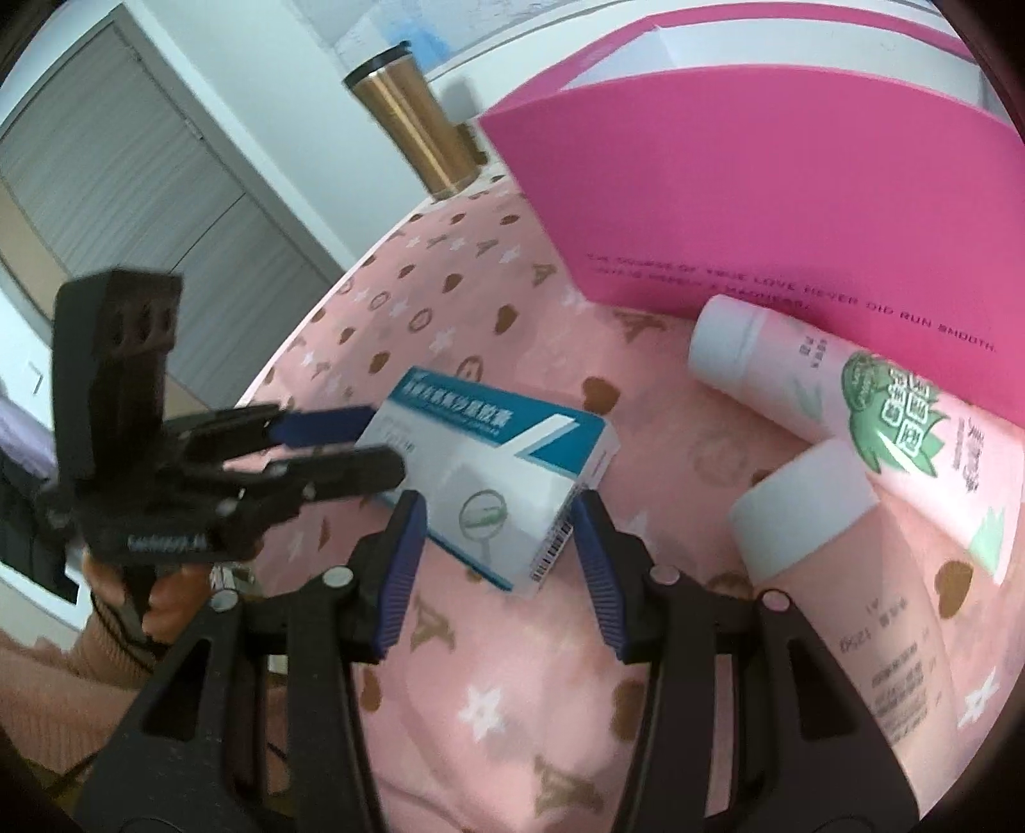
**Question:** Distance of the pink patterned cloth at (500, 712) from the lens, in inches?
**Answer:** 3.6 in

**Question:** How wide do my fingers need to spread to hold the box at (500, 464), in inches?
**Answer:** 2.2 in

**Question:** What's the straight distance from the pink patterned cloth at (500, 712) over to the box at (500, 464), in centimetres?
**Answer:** 8.1 cm

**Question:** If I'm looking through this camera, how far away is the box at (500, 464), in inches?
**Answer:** 4.9 in

